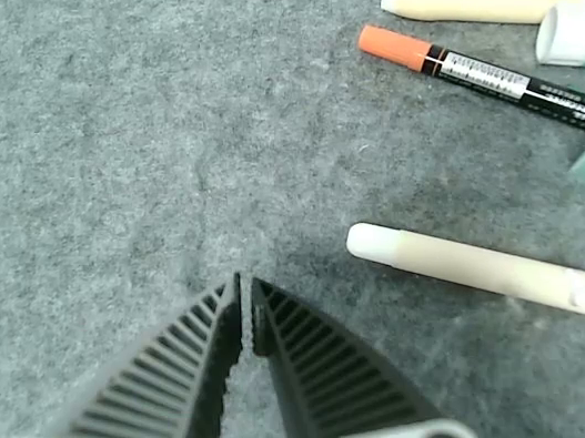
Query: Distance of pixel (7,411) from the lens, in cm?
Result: 16.2 centimetres or so.
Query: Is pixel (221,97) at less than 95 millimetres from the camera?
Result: No
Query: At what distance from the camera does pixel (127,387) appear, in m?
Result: Somewhere near 0.091 metres.
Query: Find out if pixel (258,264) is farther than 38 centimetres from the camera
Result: No
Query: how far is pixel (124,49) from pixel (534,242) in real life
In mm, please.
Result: About 168 millimetres apart.
